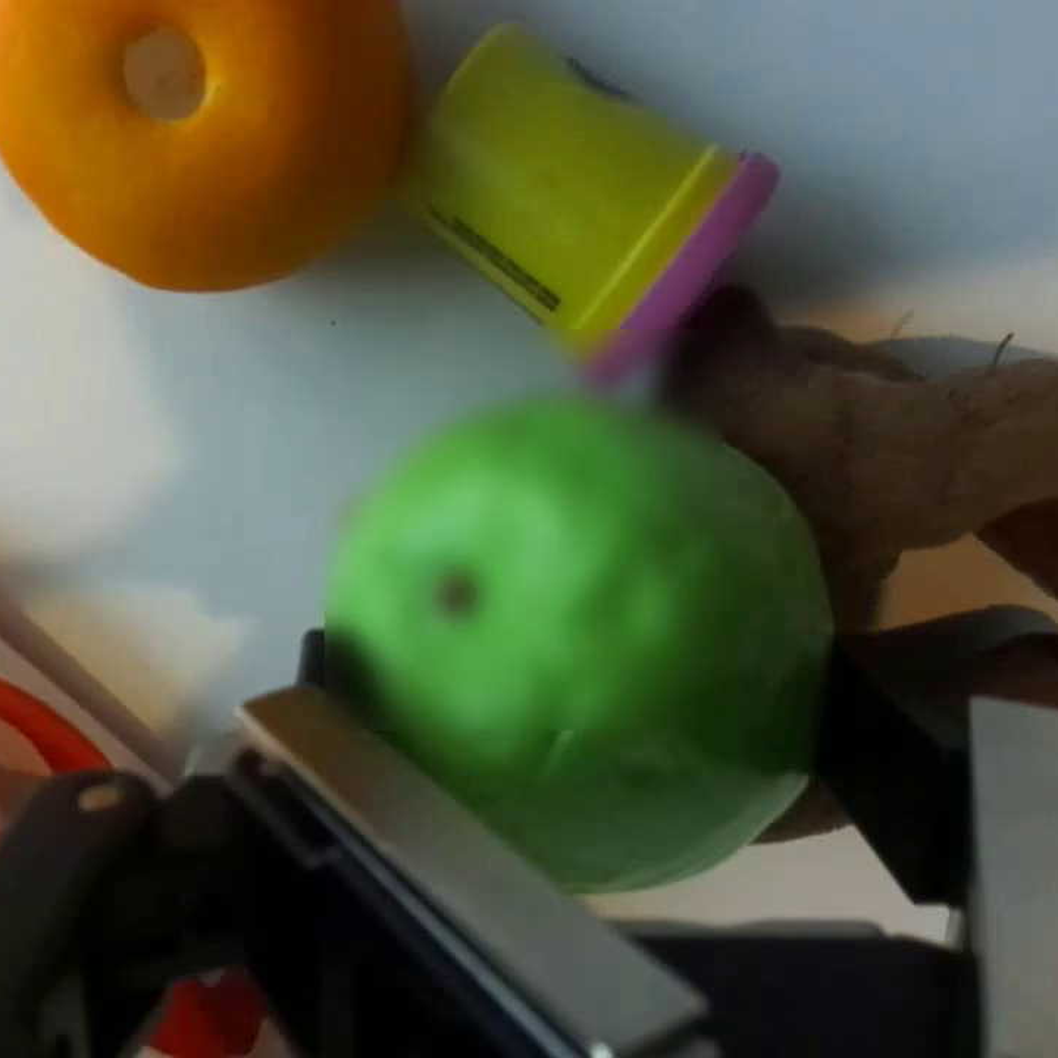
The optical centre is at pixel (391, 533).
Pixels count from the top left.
Estimate where the green apple is relative to the camera in 3D, returning x, y, z in metres with axes x right, y up, z backward.
[0.022, -0.009, -0.126]
Along the camera axes (x right, y up, z backward), how far is the brown plush toy from the camera in each direction? Give signed values in metres.
[0.095, 0.015, -0.172]
